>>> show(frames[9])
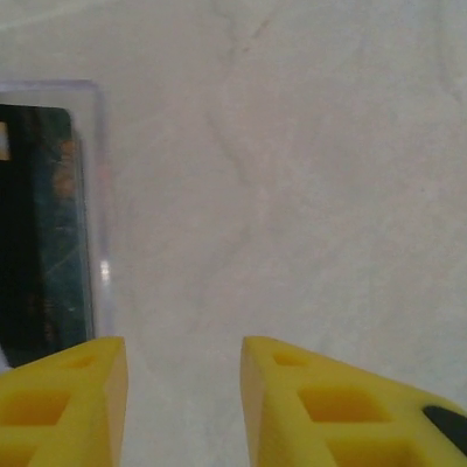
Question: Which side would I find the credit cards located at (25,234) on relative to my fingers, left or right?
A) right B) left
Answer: B

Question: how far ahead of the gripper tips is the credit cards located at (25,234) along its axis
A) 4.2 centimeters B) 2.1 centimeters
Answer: A

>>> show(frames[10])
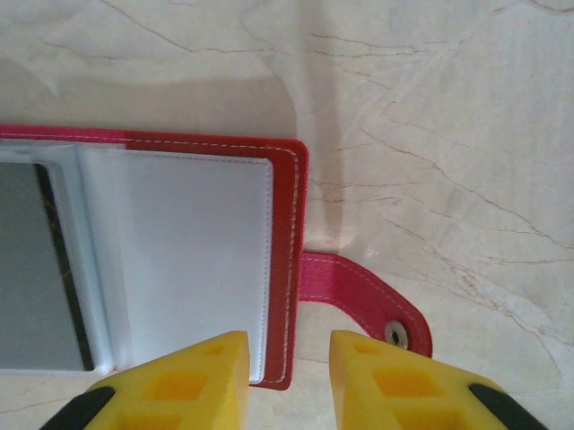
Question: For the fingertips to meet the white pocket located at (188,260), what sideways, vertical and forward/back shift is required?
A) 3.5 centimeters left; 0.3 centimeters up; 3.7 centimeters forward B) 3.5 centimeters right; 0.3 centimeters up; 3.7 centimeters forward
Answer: A

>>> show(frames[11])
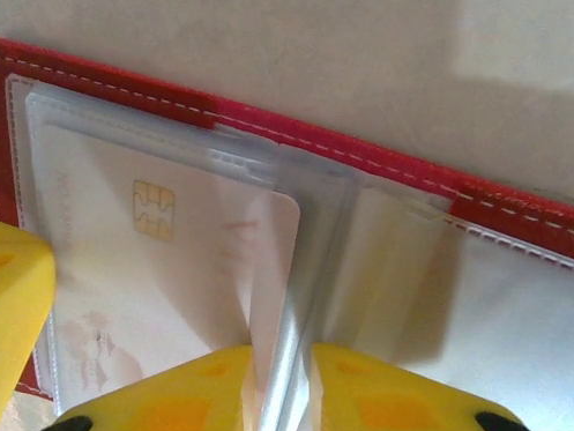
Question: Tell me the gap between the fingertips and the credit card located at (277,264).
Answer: 2.5 centimeters

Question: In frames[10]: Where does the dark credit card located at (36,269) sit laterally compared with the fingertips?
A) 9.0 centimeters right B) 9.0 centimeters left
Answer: B

